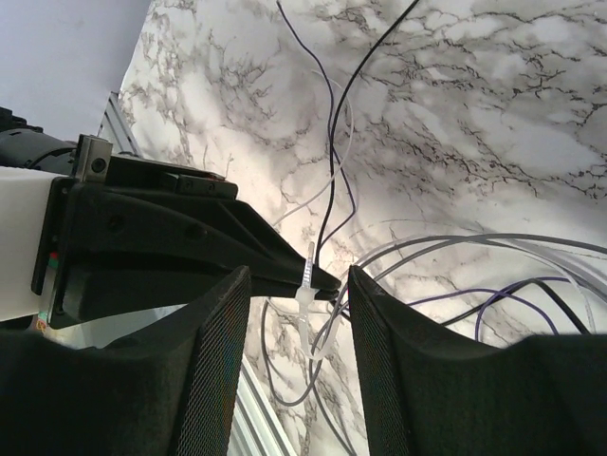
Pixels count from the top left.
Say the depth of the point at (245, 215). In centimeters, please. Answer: 21.7
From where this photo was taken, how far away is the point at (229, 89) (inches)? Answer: 17.0
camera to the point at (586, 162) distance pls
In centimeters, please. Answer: 19.3
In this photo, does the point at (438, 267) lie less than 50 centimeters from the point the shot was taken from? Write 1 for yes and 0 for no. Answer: 1
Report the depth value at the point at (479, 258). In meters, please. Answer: 0.226
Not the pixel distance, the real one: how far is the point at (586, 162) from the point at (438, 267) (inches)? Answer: 3.9
